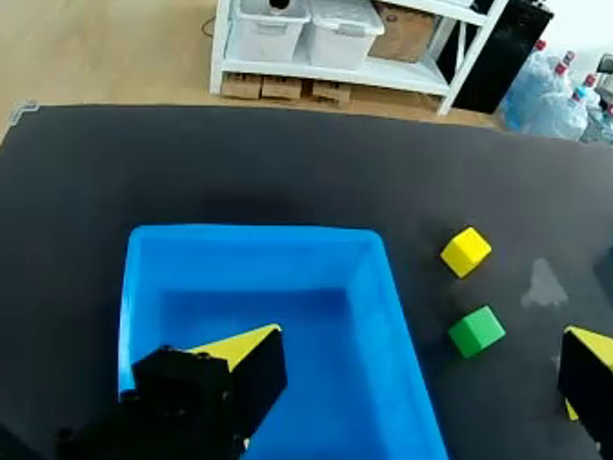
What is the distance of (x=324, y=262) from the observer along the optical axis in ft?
0.89

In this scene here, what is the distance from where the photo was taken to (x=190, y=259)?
0.25 metres

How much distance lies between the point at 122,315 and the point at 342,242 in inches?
5.90

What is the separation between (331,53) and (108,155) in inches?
51.35

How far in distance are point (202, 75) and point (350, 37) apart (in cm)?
69.0

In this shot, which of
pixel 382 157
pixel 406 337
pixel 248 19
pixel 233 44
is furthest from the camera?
pixel 233 44

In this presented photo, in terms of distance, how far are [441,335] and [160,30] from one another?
6.758 feet

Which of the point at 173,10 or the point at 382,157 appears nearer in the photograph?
the point at 382,157

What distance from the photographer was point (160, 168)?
35.2 cm

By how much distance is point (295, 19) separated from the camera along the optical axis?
50.42 inches

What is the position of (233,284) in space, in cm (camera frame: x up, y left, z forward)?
(-4.1, 5.6, 28.4)

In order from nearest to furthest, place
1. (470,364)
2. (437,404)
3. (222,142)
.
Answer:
1. (437,404)
2. (470,364)
3. (222,142)

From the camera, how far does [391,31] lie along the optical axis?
1490 mm

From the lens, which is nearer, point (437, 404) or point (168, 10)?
point (437, 404)

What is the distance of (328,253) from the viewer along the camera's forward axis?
0.27m

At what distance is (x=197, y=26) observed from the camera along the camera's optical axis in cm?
182.3

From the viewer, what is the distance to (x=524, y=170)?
456 mm

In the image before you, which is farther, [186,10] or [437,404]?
[186,10]

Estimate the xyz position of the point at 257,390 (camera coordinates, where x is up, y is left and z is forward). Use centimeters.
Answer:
(-4.3, 1.6, 9.8)

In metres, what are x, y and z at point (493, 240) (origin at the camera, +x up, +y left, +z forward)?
(-0.014, -0.196, 0.370)

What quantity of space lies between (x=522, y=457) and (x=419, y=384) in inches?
5.63

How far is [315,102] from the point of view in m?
1.62

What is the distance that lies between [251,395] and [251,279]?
0.616ft
